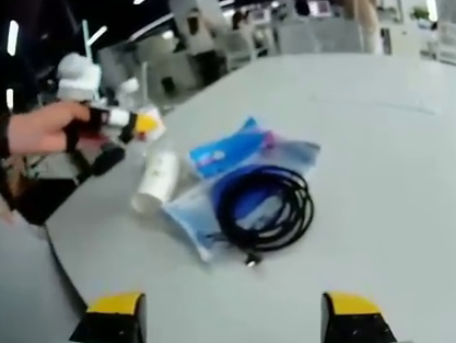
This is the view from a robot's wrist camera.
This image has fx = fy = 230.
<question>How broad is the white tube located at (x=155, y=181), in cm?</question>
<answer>About 4.9 centimeters across.</answer>
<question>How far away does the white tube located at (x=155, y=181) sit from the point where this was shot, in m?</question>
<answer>Roughly 0.303 meters from the viewpoint.</answer>
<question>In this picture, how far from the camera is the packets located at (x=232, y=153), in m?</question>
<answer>The packets located at (x=232, y=153) sits about 0.345 meters away.</answer>
